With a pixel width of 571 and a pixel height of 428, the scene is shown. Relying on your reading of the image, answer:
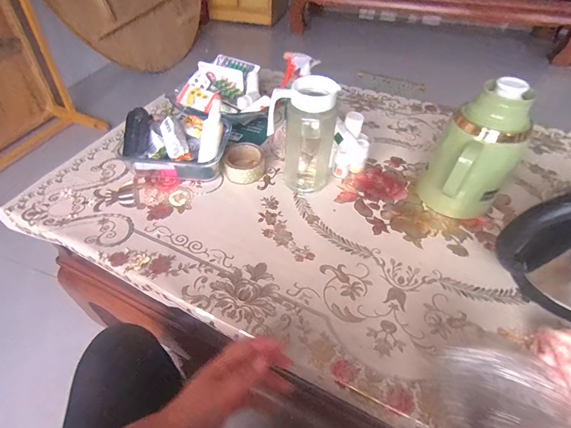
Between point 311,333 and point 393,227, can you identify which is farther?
point 393,227

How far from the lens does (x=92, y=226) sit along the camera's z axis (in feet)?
1.862

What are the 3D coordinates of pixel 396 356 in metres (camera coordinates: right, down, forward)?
(0.148, 0.191, 0.441)

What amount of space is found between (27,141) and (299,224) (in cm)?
161.9

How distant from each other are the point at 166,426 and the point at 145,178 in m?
0.476

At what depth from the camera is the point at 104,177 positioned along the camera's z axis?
0.658 meters

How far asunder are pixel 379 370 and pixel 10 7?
178.0cm

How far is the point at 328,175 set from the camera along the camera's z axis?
0.677 meters

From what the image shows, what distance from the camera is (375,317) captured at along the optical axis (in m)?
0.478

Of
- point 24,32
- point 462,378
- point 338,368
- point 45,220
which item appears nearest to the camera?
point 462,378

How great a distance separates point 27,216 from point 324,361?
22.93 inches

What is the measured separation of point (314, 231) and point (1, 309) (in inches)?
46.59

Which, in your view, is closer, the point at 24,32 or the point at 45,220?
the point at 45,220

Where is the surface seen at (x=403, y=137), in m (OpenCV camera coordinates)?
(0.282, -0.184, 0.793)

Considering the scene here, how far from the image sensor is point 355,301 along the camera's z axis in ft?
1.616

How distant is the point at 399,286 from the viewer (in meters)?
0.512

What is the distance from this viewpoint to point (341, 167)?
2.190ft

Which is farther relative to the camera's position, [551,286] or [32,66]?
[32,66]

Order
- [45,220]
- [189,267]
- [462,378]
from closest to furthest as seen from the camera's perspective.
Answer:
[462,378] → [189,267] → [45,220]

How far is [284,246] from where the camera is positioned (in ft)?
1.819

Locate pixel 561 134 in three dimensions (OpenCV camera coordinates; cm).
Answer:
(65.7, -18.9, 80.6)

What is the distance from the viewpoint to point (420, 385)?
0.418 meters

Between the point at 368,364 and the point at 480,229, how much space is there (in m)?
0.336
